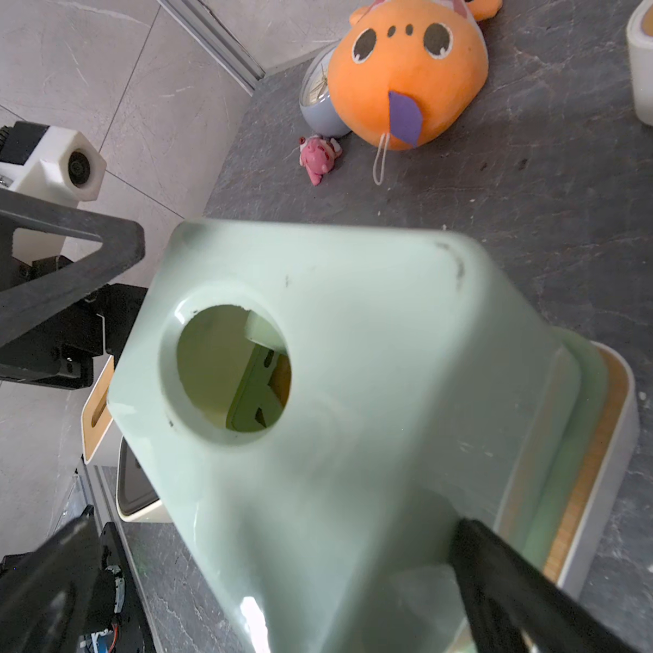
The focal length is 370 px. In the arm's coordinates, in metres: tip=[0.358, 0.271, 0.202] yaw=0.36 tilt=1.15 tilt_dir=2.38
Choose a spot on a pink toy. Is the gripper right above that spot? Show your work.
Pink toy: pixel (320, 153)
Spot straight below the gripper: (283, 536)
Error right in the picture: about -0.085 m (measured in the arm's xy plane; from this camera angle, the point appears right of the landing spot)
Error up in the picture: about 0.357 m
Picture right, in the arm's axes = (cos(yaw), sin(yaw)) = (cos(0.36), sin(0.36)) = (0.936, 0.352)
Picture up, in the arm's axes = (-sin(yaw), cos(yaw)) = (-0.352, 0.936)
Move = error right * picture right + error up * picture up = -0.085 * (0.936, 0.352) + 0.357 * (-0.352, 0.936) = (-0.205, 0.304) m
Target = tip + move = (0.358, 0.271) + (-0.205, 0.304) = (0.153, 0.575) m
Length of the move = sqrt((-0.205)^2 + 0.304^2) = 0.367 m
Lined up (within 0.02 m)? 0.367 >= 0.02, so no
